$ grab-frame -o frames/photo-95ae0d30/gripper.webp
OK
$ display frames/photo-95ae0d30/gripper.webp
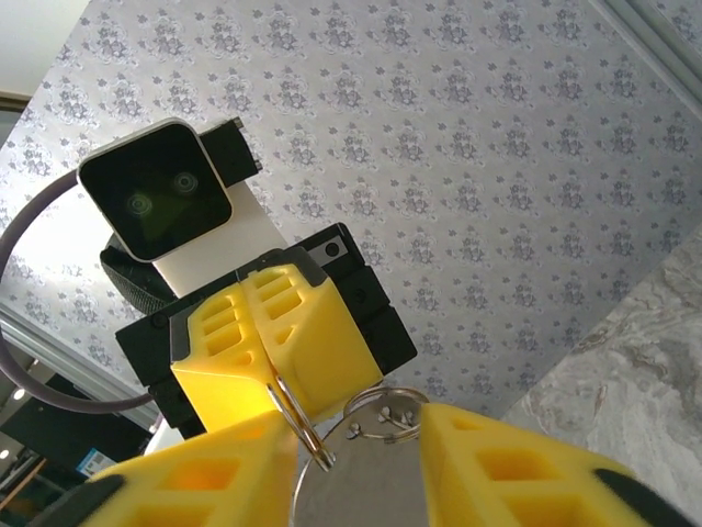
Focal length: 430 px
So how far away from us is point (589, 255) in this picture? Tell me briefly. Roughly 0.739 metres from the viewpoint.
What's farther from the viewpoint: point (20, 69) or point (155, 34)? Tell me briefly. That would be point (20, 69).
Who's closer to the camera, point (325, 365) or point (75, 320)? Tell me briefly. That would be point (325, 365).
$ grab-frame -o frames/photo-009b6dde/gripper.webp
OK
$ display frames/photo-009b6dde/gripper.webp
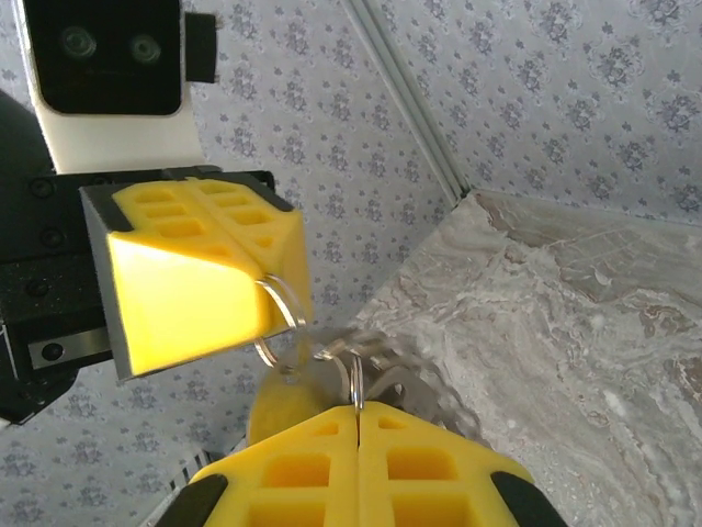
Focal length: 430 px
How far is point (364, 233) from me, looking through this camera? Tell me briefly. Looks like 0.847 metres.
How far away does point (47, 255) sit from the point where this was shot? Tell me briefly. Close to 0.131 metres.
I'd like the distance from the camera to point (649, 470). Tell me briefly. Point (649, 470) sits about 0.411 metres away.
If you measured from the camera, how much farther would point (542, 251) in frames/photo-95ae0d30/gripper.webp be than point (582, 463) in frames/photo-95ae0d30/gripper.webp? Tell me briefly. Close to 0.672 metres.
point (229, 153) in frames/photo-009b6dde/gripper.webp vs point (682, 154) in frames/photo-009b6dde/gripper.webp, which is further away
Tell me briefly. I think point (229, 153) in frames/photo-009b6dde/gripper.webp.
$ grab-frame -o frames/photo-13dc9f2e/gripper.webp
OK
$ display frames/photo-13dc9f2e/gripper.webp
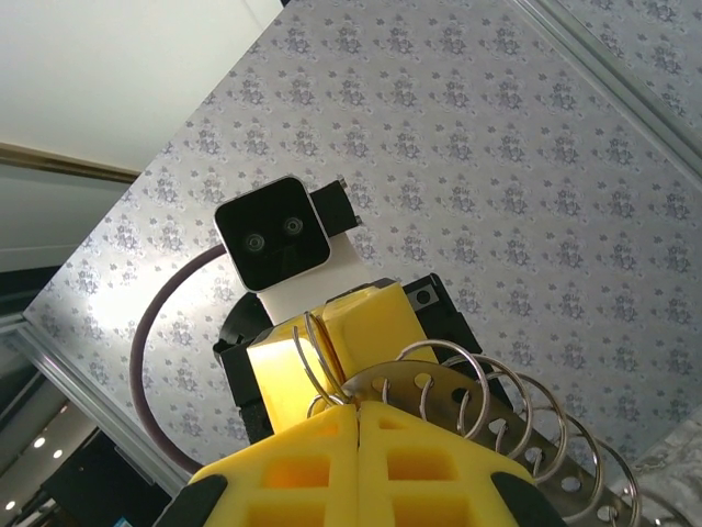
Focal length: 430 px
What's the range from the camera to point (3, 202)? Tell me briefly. Approximately 2.150 metres.
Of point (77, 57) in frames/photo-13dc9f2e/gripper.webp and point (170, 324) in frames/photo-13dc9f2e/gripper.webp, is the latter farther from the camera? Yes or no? no
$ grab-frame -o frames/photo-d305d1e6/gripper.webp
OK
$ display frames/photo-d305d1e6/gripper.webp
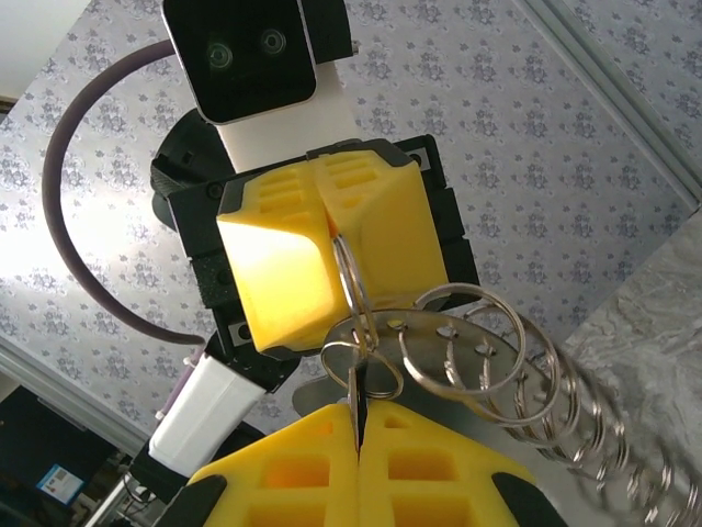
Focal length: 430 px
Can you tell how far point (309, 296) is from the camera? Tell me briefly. It's roughly 0.084 metres from the lens.
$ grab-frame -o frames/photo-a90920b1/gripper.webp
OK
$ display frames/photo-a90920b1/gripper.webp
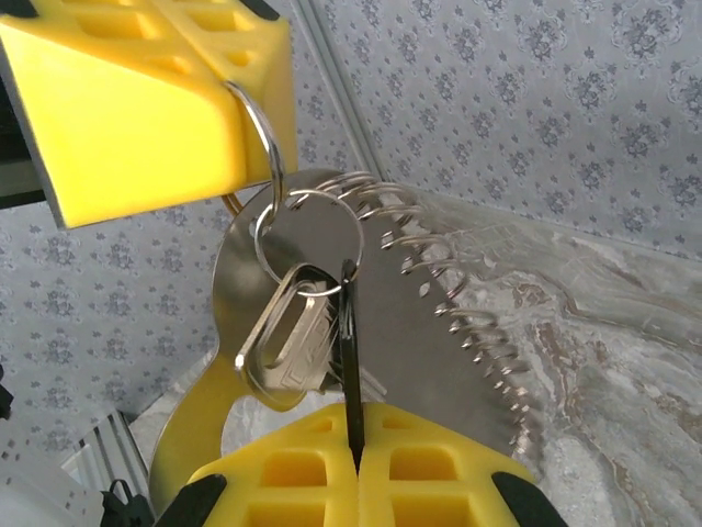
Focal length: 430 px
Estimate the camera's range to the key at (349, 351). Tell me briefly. The depth is 0.070 metres.
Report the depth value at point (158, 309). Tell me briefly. Roughly 0.790 metres.
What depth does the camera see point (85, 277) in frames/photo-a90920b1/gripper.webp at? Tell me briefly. 0.693 metres or so.
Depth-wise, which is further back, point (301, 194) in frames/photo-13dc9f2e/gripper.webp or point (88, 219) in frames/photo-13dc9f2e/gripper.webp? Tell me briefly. That would be point (88, 219) in frames/photo-13dc9f2e/gripper.webp.
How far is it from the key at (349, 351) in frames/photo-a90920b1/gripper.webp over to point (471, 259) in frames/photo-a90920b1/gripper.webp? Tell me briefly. About 0.683 metres, straight-line.
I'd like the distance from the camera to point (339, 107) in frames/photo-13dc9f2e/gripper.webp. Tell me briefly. It's roughly 0.734 metres from the lens.
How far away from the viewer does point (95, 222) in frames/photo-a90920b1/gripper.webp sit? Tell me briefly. Somewhere near 0.077 metres.
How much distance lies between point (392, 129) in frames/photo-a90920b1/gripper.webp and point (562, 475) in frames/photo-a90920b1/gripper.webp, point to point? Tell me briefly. ~0.671 metres
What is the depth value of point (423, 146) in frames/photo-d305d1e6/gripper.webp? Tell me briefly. I'd say 0.169 metres.
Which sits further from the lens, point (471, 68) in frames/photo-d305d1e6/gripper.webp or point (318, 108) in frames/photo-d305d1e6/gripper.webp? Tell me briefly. Point (471, 68) in frames/photo-d305d1e6/gripper.webp is farther.
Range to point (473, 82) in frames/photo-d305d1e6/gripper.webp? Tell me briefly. Somewhere near 0.703 metres.
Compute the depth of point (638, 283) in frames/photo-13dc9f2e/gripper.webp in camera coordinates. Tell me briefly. 0.713 metres or so.
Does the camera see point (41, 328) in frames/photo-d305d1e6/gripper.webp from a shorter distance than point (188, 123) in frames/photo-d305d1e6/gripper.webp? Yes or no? no
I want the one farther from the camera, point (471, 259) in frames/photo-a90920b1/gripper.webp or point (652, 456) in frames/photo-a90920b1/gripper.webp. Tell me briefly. Farther: point (471, 259) in frames/photo-a90920b1/gripper.webp
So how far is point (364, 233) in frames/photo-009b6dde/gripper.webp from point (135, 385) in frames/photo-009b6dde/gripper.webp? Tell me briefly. That's roughly 0.483 metres.
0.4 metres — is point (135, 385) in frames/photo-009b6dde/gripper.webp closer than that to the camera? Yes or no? no
